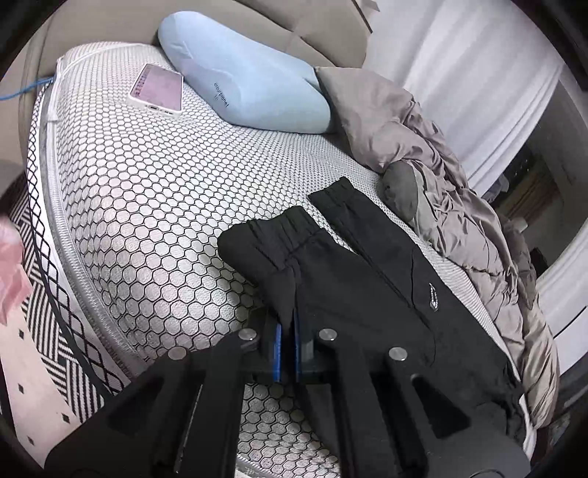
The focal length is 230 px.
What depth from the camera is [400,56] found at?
1486mm

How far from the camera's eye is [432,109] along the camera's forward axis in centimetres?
151.3

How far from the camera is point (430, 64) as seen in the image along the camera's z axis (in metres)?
1.35

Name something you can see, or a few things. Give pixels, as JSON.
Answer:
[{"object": "honeycomb-patterned mattress", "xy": [146, 205]}, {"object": "phone", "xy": [158, 90]}, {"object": "patterned rug", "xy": [48, 367]}, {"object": "crumpled grey duvet", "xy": [452, 205]}, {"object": "light blue pillow", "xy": [242, 81]}]

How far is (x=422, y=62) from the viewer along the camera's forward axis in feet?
4.47

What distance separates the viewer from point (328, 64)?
1.32 m
